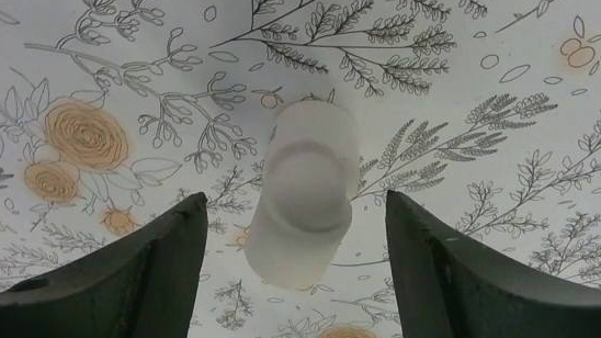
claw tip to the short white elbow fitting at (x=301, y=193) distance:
0.005 meters
